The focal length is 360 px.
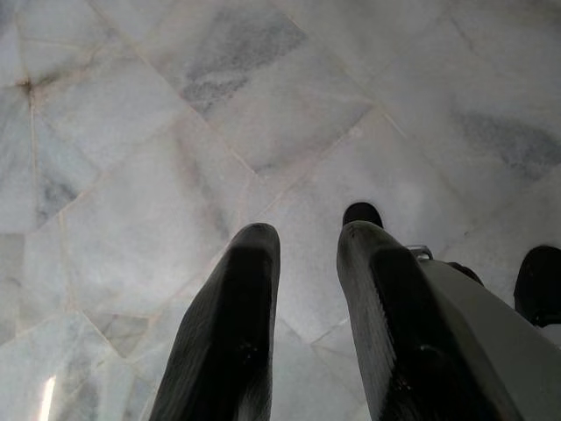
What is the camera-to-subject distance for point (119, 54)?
2.331 feet

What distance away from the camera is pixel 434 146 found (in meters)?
0.61

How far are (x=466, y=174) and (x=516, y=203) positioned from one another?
93 millimetres

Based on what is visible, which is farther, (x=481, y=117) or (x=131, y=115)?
(x=131, y=115)

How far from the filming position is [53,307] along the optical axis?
73.1 centimetres

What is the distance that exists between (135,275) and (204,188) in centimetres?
22.5

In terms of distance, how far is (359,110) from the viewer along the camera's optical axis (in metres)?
0.63

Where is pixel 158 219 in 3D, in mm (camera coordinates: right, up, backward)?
(-244, -16, -694)

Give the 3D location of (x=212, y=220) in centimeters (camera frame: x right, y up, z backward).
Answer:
(-13.4, -1.7, -67.5)

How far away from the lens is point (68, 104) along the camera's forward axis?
0.73m

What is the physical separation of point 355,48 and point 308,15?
0.353 feet

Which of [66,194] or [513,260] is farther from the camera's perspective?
[66,194]

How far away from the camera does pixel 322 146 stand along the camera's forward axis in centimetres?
64.2

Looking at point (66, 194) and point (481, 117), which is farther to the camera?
point (66, 194)

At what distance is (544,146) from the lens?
588 mm

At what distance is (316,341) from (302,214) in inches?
9.10

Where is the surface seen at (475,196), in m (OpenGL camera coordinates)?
(0.327, 0.026, -0.604)

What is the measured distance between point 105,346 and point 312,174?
537 mm

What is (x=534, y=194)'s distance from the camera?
0.59 metres

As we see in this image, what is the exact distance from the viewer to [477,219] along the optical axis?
604 mm

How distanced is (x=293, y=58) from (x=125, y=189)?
0.41 meters
